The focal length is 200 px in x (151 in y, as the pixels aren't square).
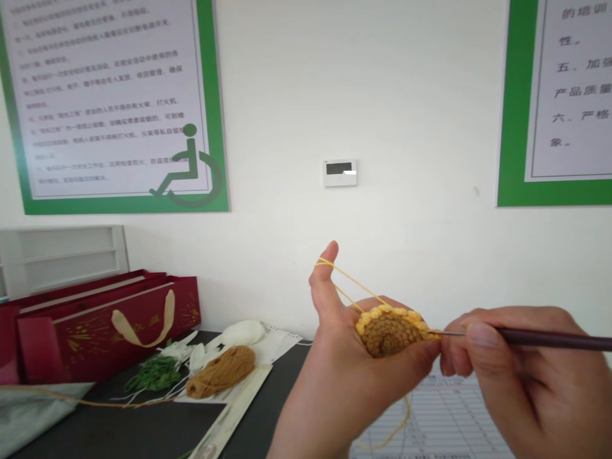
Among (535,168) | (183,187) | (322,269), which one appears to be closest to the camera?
(322,269)

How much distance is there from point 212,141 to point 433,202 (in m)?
0.612

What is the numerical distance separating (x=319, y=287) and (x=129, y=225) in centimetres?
82.7

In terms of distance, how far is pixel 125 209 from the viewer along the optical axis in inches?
29.61

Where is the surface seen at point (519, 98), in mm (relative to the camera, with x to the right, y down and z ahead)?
(439, -359, 337)

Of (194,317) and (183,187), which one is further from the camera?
(194,317)

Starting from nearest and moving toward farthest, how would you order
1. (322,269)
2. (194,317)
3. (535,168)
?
(322,269) < (535,168) < (194,317)

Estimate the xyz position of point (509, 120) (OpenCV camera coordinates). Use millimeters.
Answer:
(429, -308, 351)

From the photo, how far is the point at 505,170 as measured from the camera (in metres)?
0.368

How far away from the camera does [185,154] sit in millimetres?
619

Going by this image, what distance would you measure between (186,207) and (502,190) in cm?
83.3

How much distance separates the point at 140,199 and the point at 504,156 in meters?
0.994

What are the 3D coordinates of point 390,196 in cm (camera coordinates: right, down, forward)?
(20.8, -10.7, 46.2)

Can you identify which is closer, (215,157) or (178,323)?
(215,157)

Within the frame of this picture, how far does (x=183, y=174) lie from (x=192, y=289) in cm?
45.8

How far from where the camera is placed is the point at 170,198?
2.199ft

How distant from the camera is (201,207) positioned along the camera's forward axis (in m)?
0.648

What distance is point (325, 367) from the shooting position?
0.127 meters

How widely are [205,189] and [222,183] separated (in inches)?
2.09

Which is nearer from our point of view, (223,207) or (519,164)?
(519,164)

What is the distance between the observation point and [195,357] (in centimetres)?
54.6

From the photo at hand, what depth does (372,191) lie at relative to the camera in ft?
1.560

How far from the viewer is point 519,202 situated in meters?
0.368
